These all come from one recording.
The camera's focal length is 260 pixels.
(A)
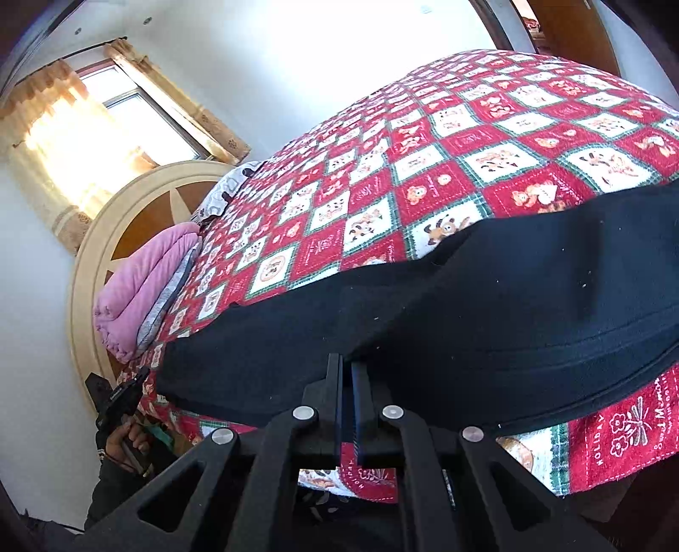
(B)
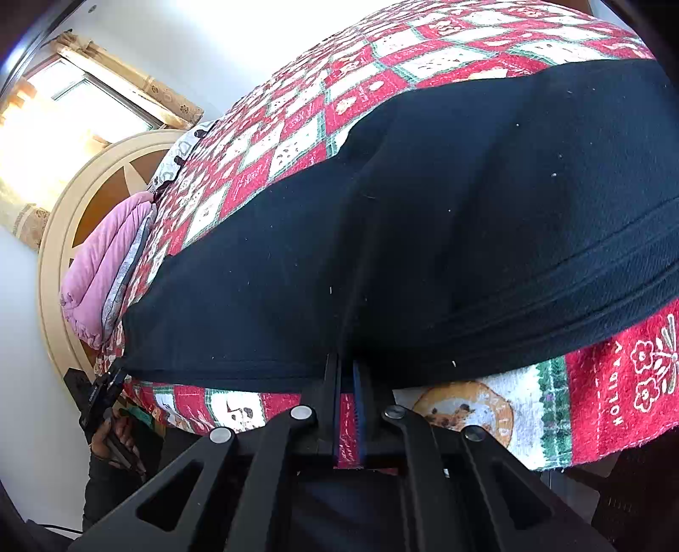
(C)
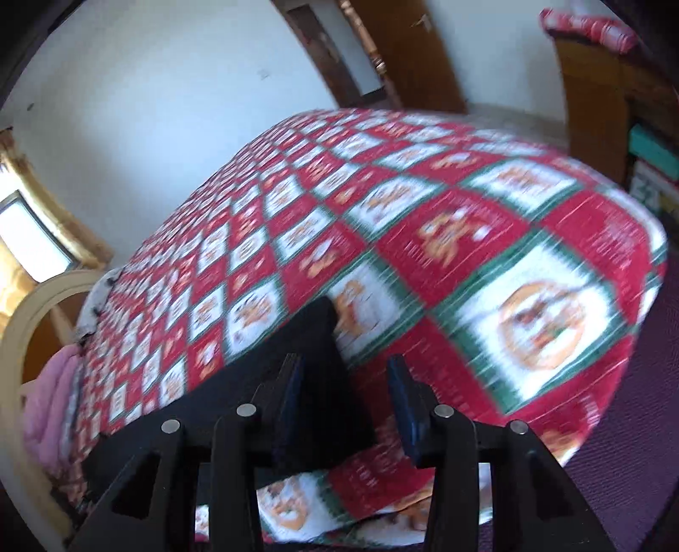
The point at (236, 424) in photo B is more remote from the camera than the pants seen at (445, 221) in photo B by 8.5 centimetres.
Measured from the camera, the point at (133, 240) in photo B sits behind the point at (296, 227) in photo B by 53.5 centimetres.
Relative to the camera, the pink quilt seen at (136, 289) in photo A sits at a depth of 68.0 centimetres.
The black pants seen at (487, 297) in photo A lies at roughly 15.0 centimetres from the camera.
